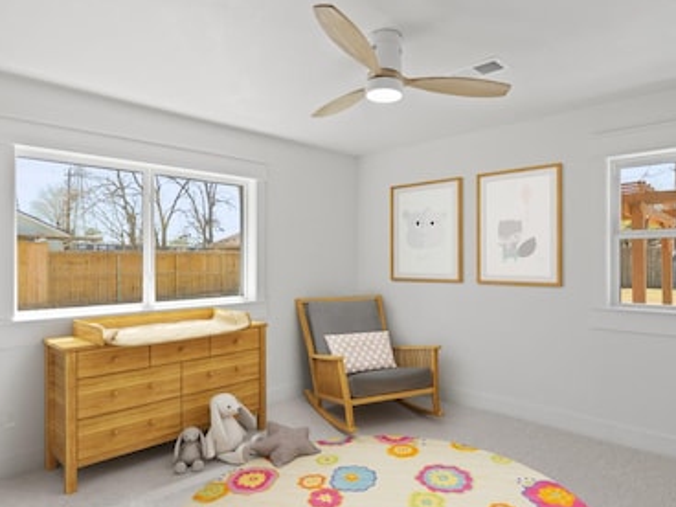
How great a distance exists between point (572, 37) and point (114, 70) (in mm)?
2504

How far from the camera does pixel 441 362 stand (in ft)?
14.4

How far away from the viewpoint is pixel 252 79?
2988 millimetres

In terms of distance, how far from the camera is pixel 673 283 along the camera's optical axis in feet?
10.4

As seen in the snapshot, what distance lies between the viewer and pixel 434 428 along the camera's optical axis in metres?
3.69

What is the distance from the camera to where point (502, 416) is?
3.91 m

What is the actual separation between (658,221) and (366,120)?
88.0 inches

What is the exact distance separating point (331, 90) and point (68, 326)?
7.49ft

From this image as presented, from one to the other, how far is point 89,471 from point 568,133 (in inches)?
156

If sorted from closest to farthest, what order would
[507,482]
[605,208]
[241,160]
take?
[507,482] < [605,208] < [241,160]

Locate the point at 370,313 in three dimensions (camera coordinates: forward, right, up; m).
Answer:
(4.67, 0.33, -0.57)

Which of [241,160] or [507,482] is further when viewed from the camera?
[241,160]

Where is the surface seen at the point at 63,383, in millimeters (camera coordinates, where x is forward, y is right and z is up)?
(2924, -1569, -746)

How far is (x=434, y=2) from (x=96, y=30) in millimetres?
1602

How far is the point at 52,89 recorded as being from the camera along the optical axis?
3196 mm

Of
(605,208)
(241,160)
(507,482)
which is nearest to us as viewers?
(507,482)

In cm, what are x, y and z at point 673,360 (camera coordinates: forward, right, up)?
(308, 222, -71)

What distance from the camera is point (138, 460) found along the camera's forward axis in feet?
10.6

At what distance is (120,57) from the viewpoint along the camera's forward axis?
107 inches

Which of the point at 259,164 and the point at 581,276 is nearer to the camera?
the point at 581,276

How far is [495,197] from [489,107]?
83 cm

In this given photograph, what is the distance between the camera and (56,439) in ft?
9.98

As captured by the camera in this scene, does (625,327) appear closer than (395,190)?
Yes
